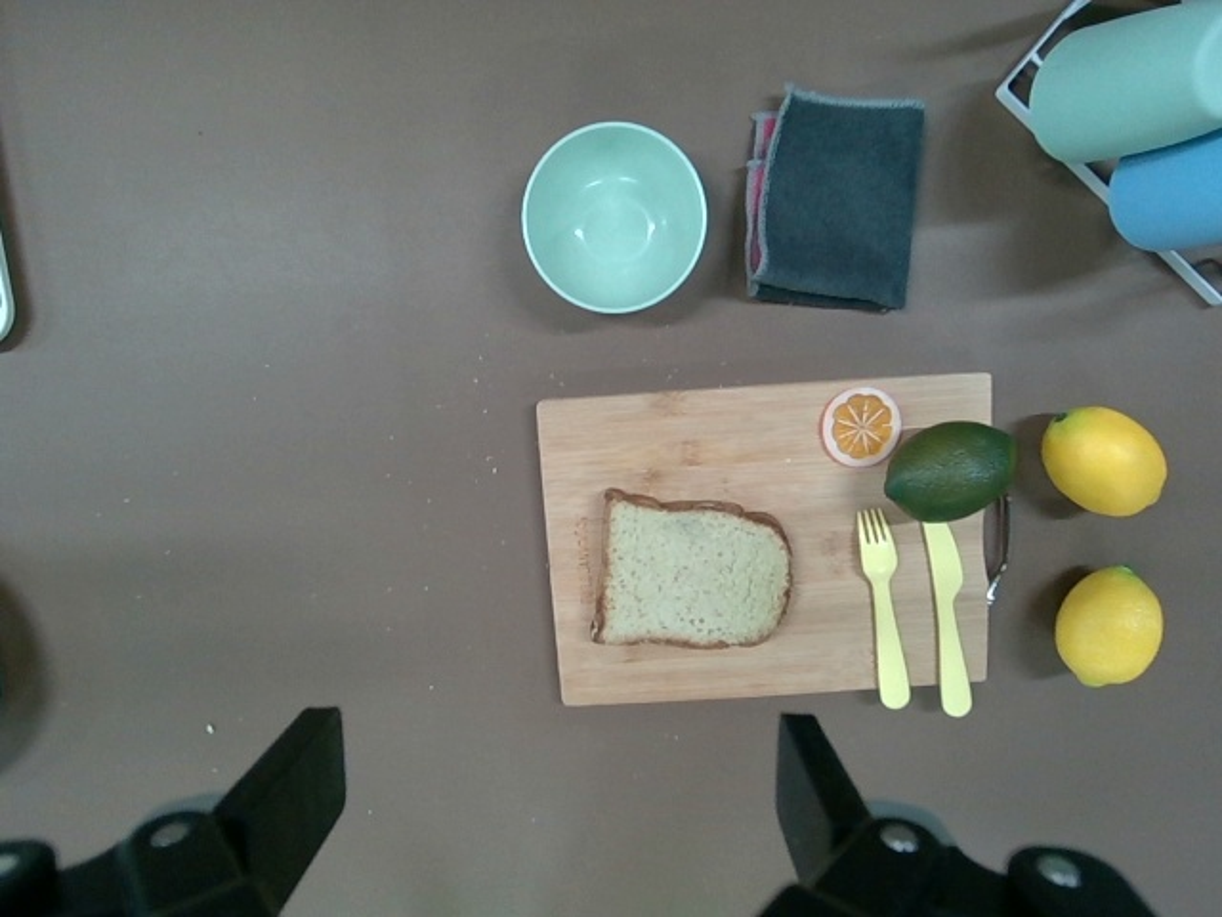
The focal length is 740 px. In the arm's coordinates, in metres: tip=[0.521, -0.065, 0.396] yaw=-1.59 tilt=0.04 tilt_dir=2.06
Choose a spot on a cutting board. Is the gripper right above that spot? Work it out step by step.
Cutting board: at (745, 447)
Spot straight below the gripper: (613, 472)
Gap right in the image ≈ 0.098 m
Gap up in the image ≈ 0.018 m
Image right, in the arm's axes = (cos(yaw), sin(yaw)) = (cos(-1.59), sin(-1.59)) = (-0.019, -1.000)
Image up, in the arm's axes = (-sin(yaw), cos(yaw)) = (1.000, -0.019)
Move = gap right × image right + gap up × image up = 0.098 × (-0.019, -1.000) + 0.018 × (1.000, -0.019) = (0.016, -0.098) m
Goal = tip + move = (0.521, -0.065) + (0.016, -0.098) = (0.537, -0.163) m
Distance to move = √(0.016² + (-0.098)²) = 0.099 m
Lined up (within 0.02 m)? 0.099 ≥ 0.02, so no
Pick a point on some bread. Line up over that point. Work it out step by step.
Bread: at (697, 574)
Spot straight below the gripper: (613, 472)
Gap right in the image ≈ 0.061 m
Gap up in the image ≈ -0.073 m
Image right, in the arm's axes = (cos(yaw), sin(yaw)) = (cos(-1.59), sin(-1.59)) = (-0.019, -1.000)
Image up, in the arm's axes = (-sin(yaw), cos(yaw)) = (1.000, -0.019)
Move = gap right × image right + gap up × image up = 0.061 × (-0.019, -1.000) + (-0.073) × (1.000, -0.019) = (-0.074, -0.060) m
Goal = tip + move = (0.521, -0.065) + (-0.074, -0.060) = (0.447, -0.125) m
Distance to move = √((-0.074)² + (-0.060)²) = 0.095 m
Lined up before the move (within 0.02 m)? 0.095 ≥ 0.02, so no
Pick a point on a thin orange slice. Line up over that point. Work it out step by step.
Thin orange slice: at (860, 425)
Spot straight below the gripper: (613, 472)
Gap right in the image ≈ 0.179 m
Gap up in the image ≈ 0.034 m
Image right, in the arm's axes = (cos(yaw), sin(yaw)) = (cos(-1.59), sin(-1.59)) = (-0.019, -1.000)
Image up, in the arm's axes = (-sin(yaw), cos(yaw)) = (1.000, -0.019)
Move = gap right × image right + gap up × image up = 0.179 × (-0.019, -1.000) + 0.034 × (1.000, -0.019) = (0.031, -0.180) m
Goal = tip + move = (0.521, -0.065) + (0.031, -0.180) = (0.552, -0.245) m
Distance to move = √(0.031² + (-0.180)²) = 0.183 m
Lined up before the move (within 0.02 m)? 0.183 ≥ 0.02, so no
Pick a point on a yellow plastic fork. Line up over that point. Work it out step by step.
Yellow plastic fork: at (881, 558)
Spot straight below the gripper: (613, 472)
Gap right in the image ≈ 0.196 m
Gap up in the image ≈ -0.064 m
Image right, in the arm's axes = (cos(yaw), sin(yaw)) = (cos(-1.59), sin(-1.59)) = (-0.019, -1.000)
Image up, in the arm's axes = (-sin(yaw), cos(yaw)) = (1.000, -0.019)
Move = gap right × image right + gap up × image up = 0.196 × (-0.019, -1.000) + (-0.064) × (1.000, -0.019) = (-0.068, -0.195) m
Goal = tip + move = (0.521, -0.065) + (-0.068, -0.195) = (0.453, -0.260) m
Distance to move = √((-0.068)² + (-0.195)²) = 0.207 m
Lined up before the move (within 0.02 m)? 0.207 ≥ 0.02, so no
